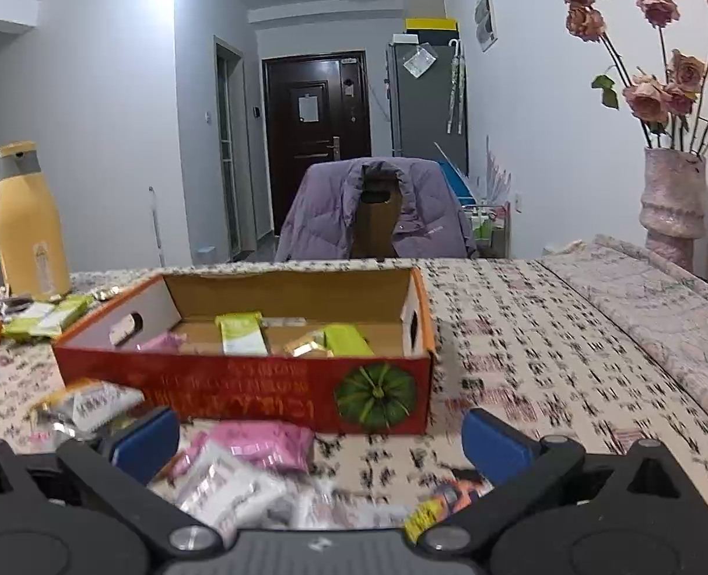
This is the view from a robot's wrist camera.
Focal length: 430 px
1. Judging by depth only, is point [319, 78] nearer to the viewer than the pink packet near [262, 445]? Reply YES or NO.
NO
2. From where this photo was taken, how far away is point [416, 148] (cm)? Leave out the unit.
306.8
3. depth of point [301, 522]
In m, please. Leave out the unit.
0.200
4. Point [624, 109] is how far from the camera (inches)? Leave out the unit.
36.0
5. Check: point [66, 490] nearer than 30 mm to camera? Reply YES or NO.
NO
